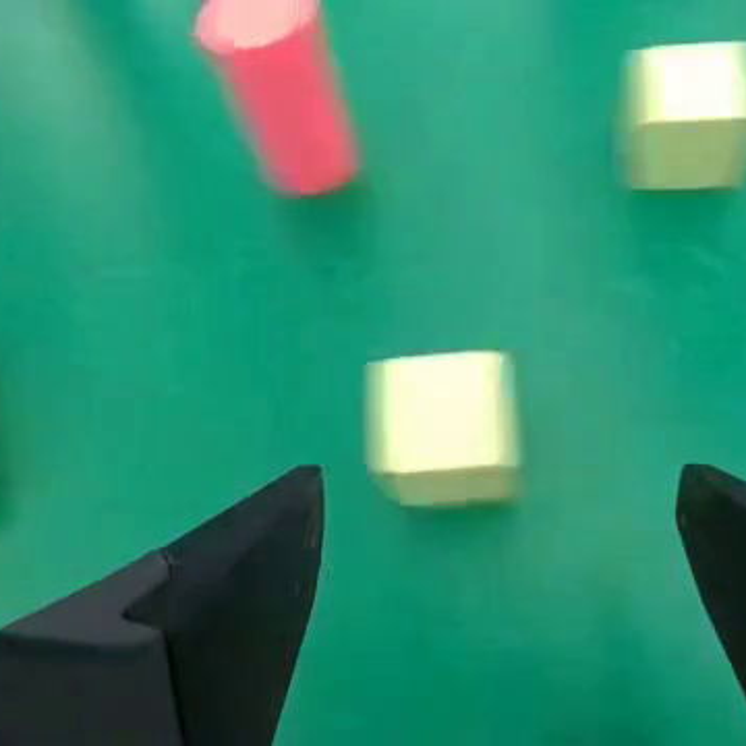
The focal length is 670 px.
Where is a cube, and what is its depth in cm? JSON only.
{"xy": [697, 106], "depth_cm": 18.5}
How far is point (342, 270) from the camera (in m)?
0.213
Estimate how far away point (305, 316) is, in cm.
20.8
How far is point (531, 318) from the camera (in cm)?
19.7
